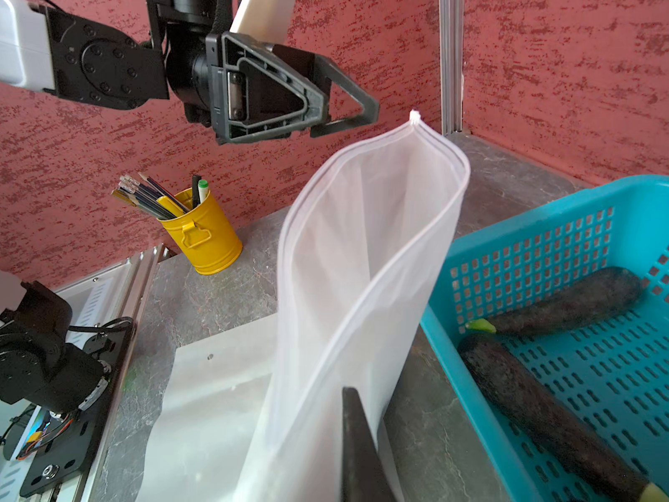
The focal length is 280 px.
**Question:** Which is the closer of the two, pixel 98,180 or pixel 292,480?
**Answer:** Pixel 292,480 is closer to the camera.

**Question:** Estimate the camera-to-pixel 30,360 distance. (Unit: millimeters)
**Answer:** 294 mm.

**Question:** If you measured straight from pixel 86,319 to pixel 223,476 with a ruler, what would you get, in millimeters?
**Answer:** About 417 mm, straight-line.

